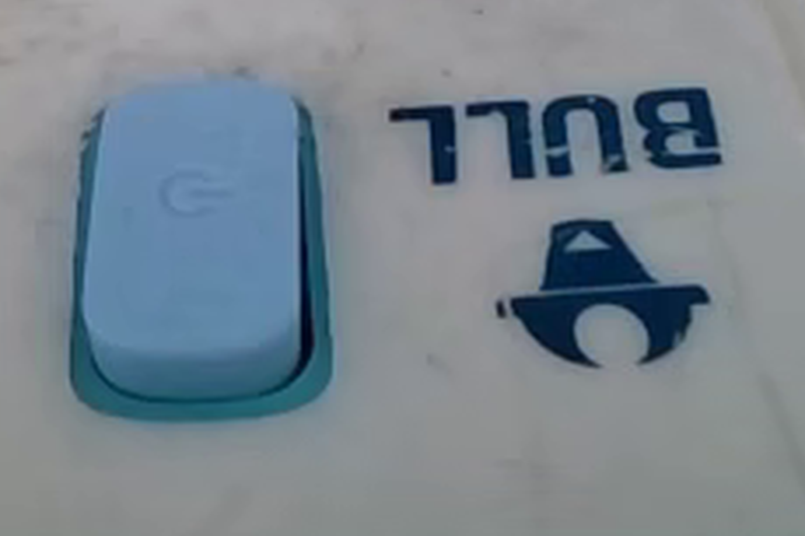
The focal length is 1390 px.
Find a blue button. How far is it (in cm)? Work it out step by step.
Pixel: (194, 275)
Endpoints: (89, 239), (299, 239)
Size in pixels = 299 − 89 = 210 px
Actual size ≈ 1.0 cm
Distance = focal length × actual size / size in pixels = 1390 × 1.0 / 210 = 6.6 cm
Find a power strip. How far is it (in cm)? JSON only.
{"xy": [645, 460], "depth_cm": 6.4}
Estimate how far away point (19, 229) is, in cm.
7.2
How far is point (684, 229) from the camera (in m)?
0.07
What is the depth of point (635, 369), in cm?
6.7
